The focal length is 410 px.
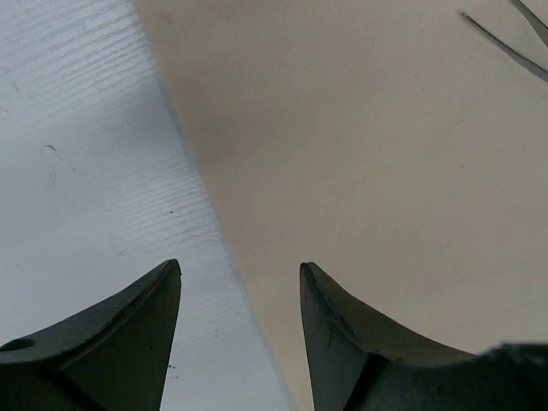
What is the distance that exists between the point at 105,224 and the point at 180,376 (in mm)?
124

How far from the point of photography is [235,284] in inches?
9.93

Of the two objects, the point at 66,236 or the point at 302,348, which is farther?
the point at 302,348

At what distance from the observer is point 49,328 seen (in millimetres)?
83

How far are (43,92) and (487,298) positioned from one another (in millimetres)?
310

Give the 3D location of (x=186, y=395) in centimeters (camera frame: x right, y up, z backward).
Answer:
(-6.2, -13.6, -28.1)

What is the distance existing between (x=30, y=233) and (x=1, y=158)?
0.04 metres

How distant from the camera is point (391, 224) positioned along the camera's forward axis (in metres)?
0.26

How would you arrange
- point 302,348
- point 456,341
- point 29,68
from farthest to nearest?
1. point 456,341
2. point 302,348
3. point 29,68

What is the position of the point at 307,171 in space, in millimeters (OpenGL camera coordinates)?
(19, 19, -232)

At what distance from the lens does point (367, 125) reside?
22.8 cm

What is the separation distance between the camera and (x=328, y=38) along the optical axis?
0.21 meters

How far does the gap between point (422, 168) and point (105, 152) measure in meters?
0.18

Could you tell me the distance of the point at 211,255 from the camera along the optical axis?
24.1 centimetres

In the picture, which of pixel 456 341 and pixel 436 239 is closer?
pixel 436 239

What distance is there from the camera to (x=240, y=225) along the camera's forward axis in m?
0.24

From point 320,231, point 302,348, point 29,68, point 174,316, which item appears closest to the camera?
point 174,316

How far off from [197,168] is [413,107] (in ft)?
0.41

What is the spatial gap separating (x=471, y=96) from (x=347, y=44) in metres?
0.08

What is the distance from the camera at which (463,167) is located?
0.821 ft

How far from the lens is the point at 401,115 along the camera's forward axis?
23.0cm

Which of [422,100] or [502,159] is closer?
[422,100]

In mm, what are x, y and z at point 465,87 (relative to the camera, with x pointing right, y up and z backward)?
(105, 65, -230)
